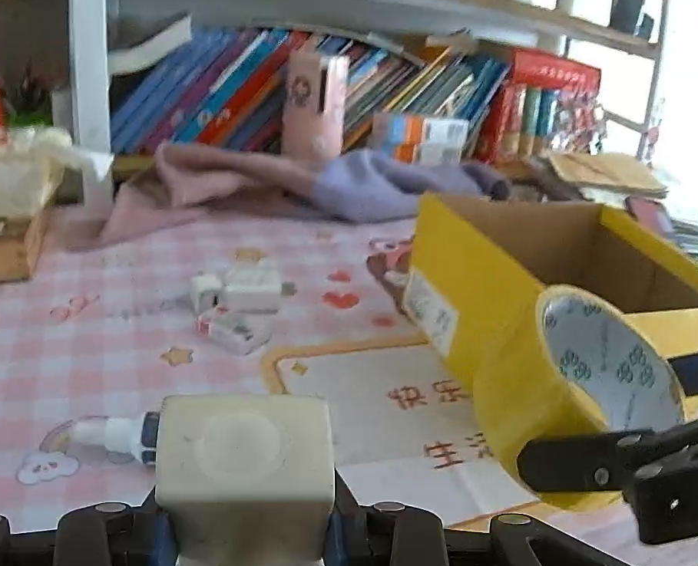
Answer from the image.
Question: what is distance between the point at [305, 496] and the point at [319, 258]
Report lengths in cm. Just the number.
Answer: 53.2

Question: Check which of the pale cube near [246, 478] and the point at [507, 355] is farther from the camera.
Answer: point at [507, 355]

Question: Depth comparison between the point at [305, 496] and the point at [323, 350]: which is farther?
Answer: point at [323, 350]

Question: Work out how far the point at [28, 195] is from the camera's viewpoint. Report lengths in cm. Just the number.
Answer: 52.1

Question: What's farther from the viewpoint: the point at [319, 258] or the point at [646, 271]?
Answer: point at [319, 258]

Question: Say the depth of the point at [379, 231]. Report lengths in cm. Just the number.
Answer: 72.5

